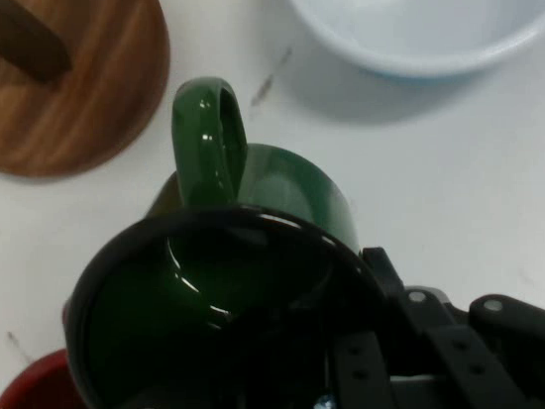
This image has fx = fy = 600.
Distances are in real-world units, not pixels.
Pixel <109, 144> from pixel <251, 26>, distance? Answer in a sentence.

Measured point to point, pixel <109, 144> and pixel <251, 26> are 10.7 cm apart.

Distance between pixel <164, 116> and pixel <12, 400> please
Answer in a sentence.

The straight-line distance between pixel <164, 116> and pixel <12, 400> is 17.6 cm.

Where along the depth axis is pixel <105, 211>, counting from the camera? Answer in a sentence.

The depth of pixel <105, 211> is 34.5 cm.

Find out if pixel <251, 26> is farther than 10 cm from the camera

Yes.

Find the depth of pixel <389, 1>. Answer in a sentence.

The range from the camera to pixel <389, 1> is 34.0 cm.

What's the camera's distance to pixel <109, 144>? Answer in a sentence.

Measured from the camera, pixel <109, 144> is 34.0 cm away.

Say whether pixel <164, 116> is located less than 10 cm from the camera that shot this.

No.

